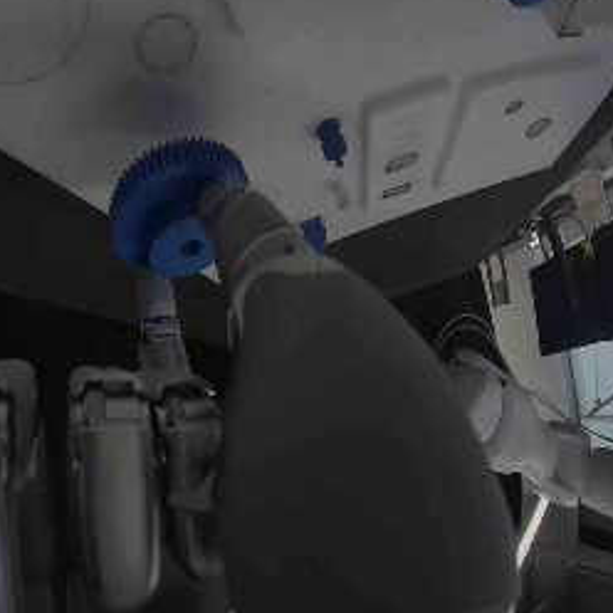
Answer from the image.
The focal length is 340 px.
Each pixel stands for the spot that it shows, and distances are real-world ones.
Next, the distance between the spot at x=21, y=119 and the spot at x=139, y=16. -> 6 centimeters
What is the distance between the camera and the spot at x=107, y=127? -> 13 centimeters
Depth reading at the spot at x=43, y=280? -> 21 centimeters
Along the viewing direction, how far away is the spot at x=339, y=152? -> 18 centimeters
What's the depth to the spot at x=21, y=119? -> 10 centimeters
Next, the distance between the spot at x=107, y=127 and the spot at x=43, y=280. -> 15 centimeters
